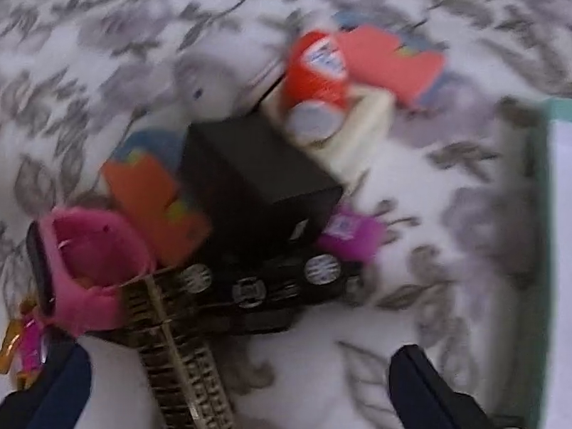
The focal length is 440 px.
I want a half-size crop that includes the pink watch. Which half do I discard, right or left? Right
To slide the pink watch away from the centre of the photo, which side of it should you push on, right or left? Right
